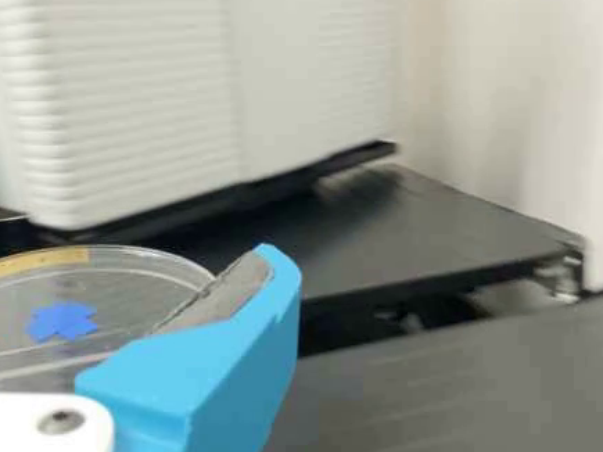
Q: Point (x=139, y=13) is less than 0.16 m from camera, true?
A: no
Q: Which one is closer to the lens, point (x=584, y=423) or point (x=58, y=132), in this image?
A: point (x=584, y=423)
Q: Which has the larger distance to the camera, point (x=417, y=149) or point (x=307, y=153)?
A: point (x=417, y=149)
